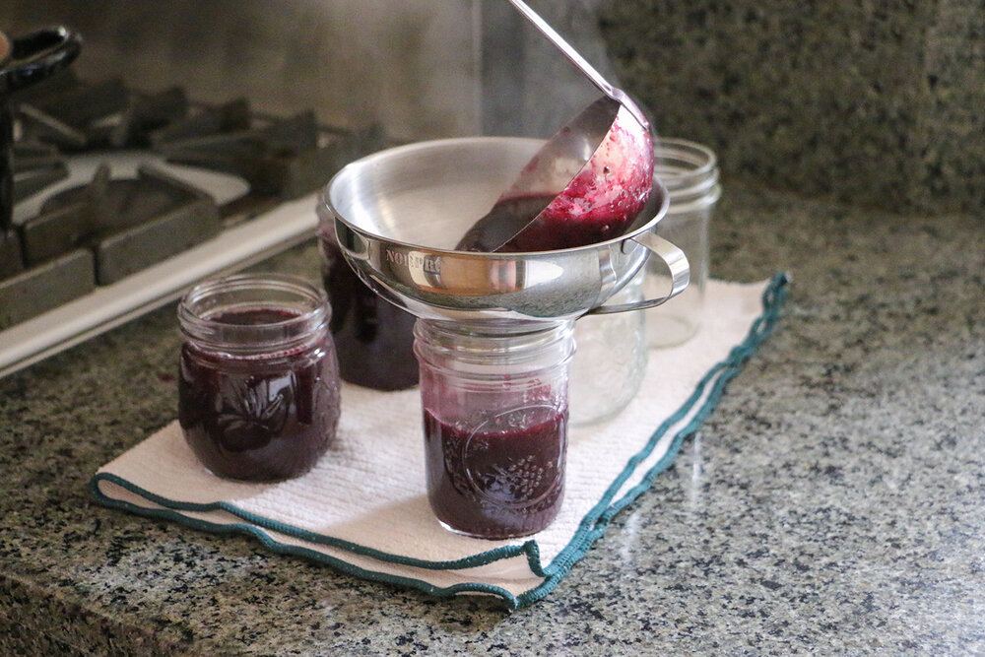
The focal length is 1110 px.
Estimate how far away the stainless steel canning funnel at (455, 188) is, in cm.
64.0
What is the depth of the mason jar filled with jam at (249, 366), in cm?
76.4
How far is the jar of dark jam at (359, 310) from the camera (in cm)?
89.9
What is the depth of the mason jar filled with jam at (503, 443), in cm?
71.0
